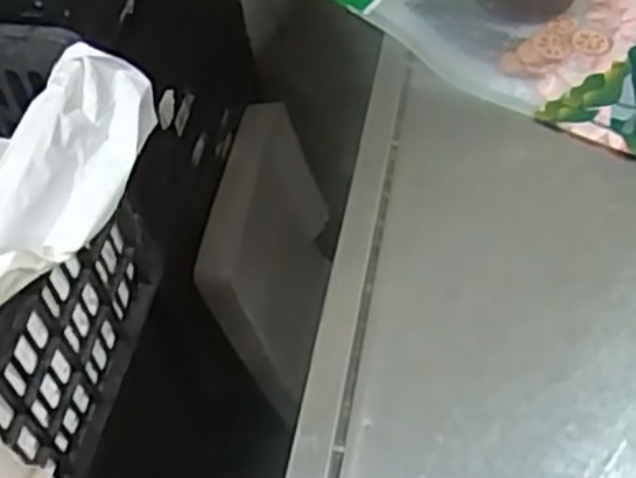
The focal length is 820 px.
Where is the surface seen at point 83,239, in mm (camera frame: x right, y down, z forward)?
(-141, 0, 500)

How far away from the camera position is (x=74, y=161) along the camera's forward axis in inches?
20.74

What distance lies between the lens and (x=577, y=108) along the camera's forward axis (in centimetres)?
55.9

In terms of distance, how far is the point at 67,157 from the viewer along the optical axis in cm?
52.4

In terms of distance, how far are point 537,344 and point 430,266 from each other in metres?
0.075

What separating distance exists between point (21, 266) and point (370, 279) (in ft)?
0.657

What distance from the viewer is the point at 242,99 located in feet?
3.532

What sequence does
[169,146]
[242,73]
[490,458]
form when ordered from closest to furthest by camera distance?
[490,458] < [169,146] < [242,73]

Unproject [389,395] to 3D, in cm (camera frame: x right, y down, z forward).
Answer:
(3.9, 8.3, 45.1)

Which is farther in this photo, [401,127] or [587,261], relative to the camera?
[401,127]

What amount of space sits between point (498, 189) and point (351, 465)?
20.1 centimetres

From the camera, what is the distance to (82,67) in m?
0.553

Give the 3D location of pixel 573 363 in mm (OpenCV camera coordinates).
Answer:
(140, 68, 458)

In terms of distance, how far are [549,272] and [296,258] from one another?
643mm

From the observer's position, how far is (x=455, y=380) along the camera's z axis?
45.7 centimetres

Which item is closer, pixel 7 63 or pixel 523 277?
pixel 523 277

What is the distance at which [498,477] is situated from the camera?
0.428 metres

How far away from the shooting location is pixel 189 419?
3.109ft

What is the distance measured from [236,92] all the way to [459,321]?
0.642m

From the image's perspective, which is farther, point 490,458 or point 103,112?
point 103,112

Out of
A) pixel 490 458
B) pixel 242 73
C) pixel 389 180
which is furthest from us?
pixel 242 73

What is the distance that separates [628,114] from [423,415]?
0.855 feet

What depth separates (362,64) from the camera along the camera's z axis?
3.487 feet
